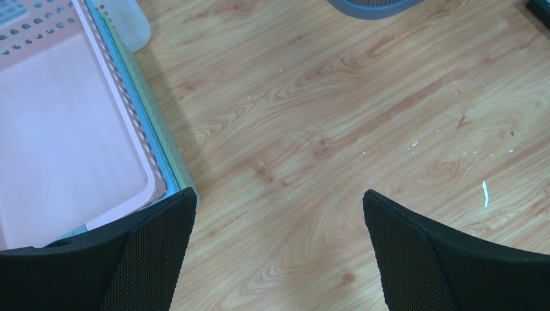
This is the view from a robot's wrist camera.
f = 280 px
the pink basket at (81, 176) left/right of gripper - Left.
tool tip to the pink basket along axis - 10.3 centimetres.
